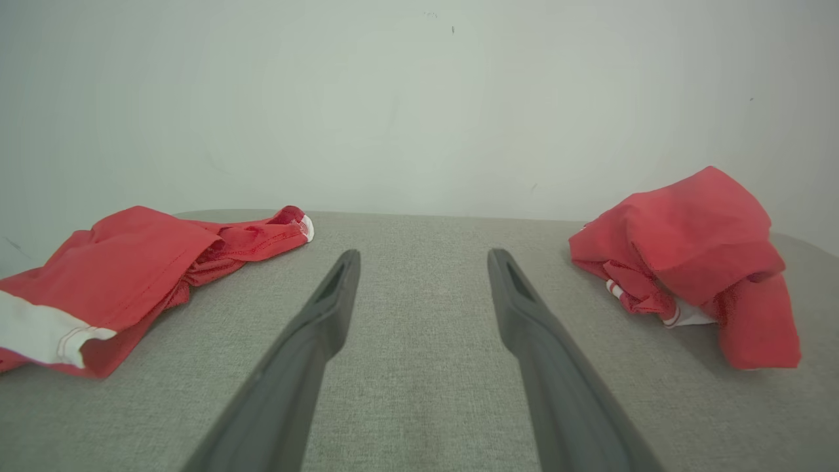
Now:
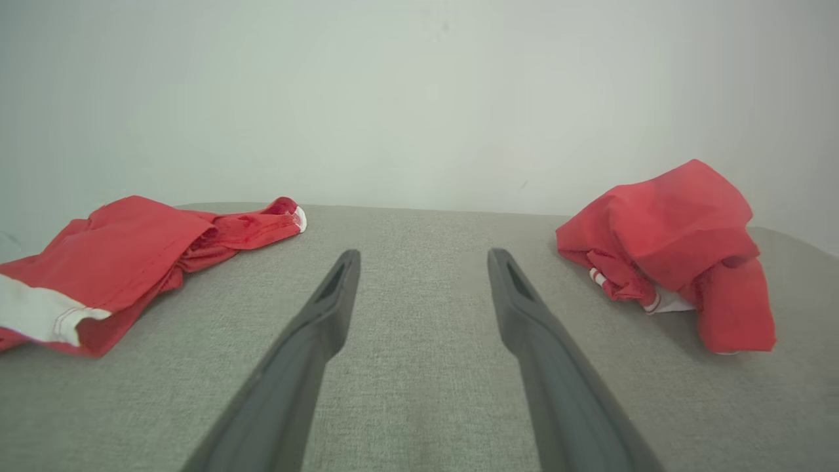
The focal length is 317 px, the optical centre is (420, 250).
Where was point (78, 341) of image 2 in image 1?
[83, 363]
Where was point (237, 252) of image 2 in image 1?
[244, 263]
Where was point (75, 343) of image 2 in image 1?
[79, 365]
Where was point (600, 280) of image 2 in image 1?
[617, 292]
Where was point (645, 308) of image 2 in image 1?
[664, 322]
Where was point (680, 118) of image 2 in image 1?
[690, 122]
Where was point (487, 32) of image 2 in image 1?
[495, 35]
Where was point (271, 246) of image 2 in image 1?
[278, 257]
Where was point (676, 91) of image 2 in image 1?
[686, 94]
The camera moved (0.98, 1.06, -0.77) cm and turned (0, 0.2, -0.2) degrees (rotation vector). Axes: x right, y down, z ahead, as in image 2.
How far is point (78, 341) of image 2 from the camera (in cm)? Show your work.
Same point in image 1: (83, 363)
Lens distortion: too large to triangulate
Estimated depth ≈ 19.4 cm
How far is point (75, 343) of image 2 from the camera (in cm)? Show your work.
Same point in image 1: (79, 365)
Lens distortion: too large to triangulate
Estimated depth ≈ 19.1 cm
